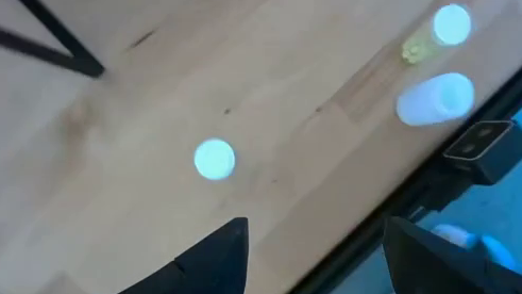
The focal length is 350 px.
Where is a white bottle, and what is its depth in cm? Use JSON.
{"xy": [436, 101], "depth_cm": 23.7}
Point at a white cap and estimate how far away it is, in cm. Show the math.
Position in the image: (214, 153)
Endpoints: (194, 159), (234, 159)
Span in pixels = 234 - 194 = 40 px
Physical span ≈ 2.6 cm
Depth = focal length * physical span / span in pixels = 350 * 2.6 / 40 = 22.8 cm
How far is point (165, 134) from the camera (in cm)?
28.1
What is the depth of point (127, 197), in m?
0.281
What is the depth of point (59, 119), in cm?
27.3
